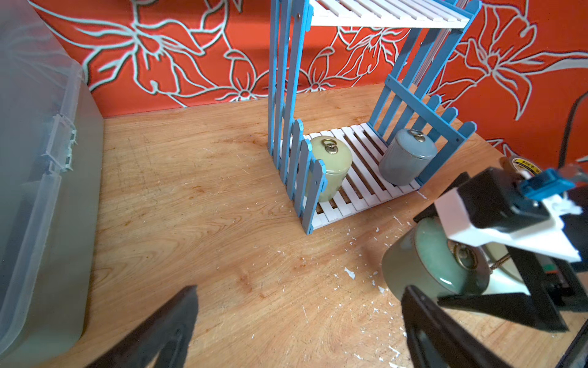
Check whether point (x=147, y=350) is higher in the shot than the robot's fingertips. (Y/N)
N.
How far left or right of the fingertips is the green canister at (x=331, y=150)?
Something like 5.5 cm right.
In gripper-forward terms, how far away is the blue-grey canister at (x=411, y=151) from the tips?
29.8 cm ahead.
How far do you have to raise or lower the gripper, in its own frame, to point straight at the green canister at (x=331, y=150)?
For the arm to point straight at the green canister at (x=331, y=150), its up/down shift in the end effector's frame is 2.4 cm down.
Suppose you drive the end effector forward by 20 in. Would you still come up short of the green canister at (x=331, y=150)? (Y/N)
N
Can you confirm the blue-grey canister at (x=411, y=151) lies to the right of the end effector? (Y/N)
Y
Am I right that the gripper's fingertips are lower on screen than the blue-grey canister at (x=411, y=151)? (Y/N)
Y.
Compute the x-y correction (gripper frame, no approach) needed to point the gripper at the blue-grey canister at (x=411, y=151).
Move the gripper 21.1 cm right and 4.3 cm down.
